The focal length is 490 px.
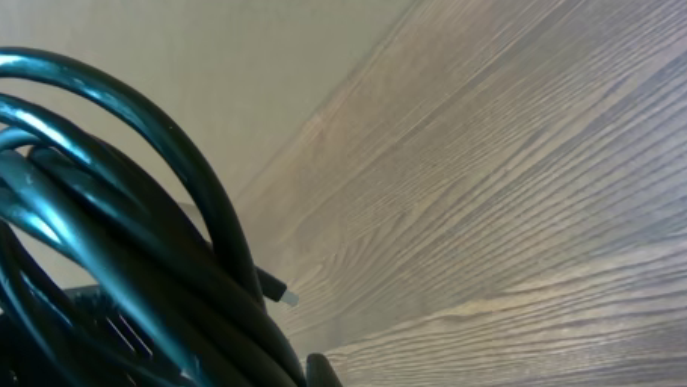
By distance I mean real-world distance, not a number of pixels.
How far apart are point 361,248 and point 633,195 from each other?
12.84 inches

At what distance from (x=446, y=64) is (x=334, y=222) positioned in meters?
0.263

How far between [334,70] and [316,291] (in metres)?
0.323

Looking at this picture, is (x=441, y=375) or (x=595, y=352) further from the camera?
(x=441, y=375)

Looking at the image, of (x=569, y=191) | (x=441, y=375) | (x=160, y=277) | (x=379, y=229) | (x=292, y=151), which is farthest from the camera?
(x=292, y=151)

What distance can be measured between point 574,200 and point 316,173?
0.430 meters

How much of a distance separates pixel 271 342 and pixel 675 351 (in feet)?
1.099

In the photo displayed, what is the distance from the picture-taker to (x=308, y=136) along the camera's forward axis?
80.8 centimetres

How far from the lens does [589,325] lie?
37.1 centimetres

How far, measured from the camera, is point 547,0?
1.489 feet

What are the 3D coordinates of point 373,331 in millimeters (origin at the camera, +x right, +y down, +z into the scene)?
(34, 161, 575)

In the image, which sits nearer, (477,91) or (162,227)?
(162,227)

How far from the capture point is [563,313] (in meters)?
0.389

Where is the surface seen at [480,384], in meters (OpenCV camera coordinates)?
(0.119, 0.167, 0.439)

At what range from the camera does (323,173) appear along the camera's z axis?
74.6 centimetres

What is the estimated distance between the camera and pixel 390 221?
0.588 meters

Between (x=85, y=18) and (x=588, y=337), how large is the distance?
0.650 metres

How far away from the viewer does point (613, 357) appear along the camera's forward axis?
0.353 m

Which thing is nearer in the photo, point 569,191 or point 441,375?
point 569,191

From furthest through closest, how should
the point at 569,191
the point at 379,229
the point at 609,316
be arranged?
the point at 379,229, the point at 569,191, the point at 609,316

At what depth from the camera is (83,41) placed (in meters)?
0.635

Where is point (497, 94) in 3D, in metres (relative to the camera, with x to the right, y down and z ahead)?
(0.145, -0.094, 0.483)

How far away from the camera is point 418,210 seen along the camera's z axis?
0.550 m
